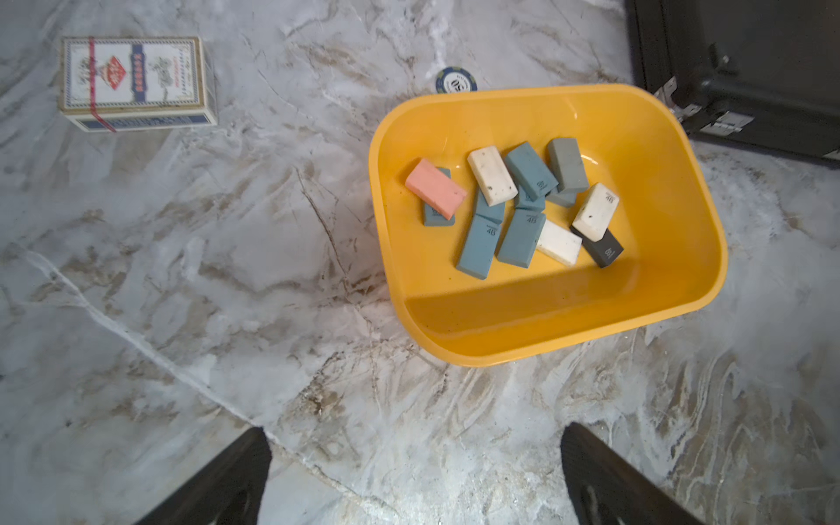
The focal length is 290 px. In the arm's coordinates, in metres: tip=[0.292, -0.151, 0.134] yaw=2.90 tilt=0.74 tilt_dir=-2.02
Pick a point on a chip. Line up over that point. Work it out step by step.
Chip: pixel (455, 82)
Going straight down, the gripper lands at: (383, 391)
Offset right in the image ≈ 0.061 m
Offset up in the image ≈ 0.256 m
Image right, in the arm's axes = (cos(yaw), sin(yaw)) = (cos(2.90), sin(2.90)) = (-0.971, 0.239)
Image up, in the arm's axes = (-sin(yaw), cos(yaw)) = (-0.239, -0.971)
Move = offset right · image right + offset up · image up = 0.061 · (-0.971, 0.239) + 0.256 · (-0.239, -0.971) = (-0.120, -0.234) m
New position = tip + move = (0.292, -0.151) + (-0.120, -0.234) = (0.172, -0.385) m
Length of the move = √((-0.120)² + (-0.234)²) = 0.263 m
Lined up already (within 0.02 m)? 0.263 ≥ 0.02, so no
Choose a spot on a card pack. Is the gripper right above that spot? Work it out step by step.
Card pack: pixel (134, 82)
Going straight down, the gripper lands at: (383, 391)
Offset right in the image ≈ -0.183 m
Offset up in the image ≈ 0.201 m
Image right, in the arm's axes = (cos(yaw), sin(yaw)) = (cos(2.90), sin(2.90)) = (-0.971, 0.239)
Image up, in the arm's axes = (-sin(yaw), cos(yaw)) = (-0.239, -0.971)
Move = offset right · image right + offset up · image up = -0.183 · (-0.971, 0.239) + 0.201 · (-0.239, -0.971) = (0.130, -0.239) m
New position = tip + move = (0.292, -0.151) + (0.130, -0.239) = (0.422, -0.390) m
Length of the move = √(0.130² + (-0.239)²) = 0.272 m
Lined up (within 0.02 m)? 0.272 ≥ 0.02, so no
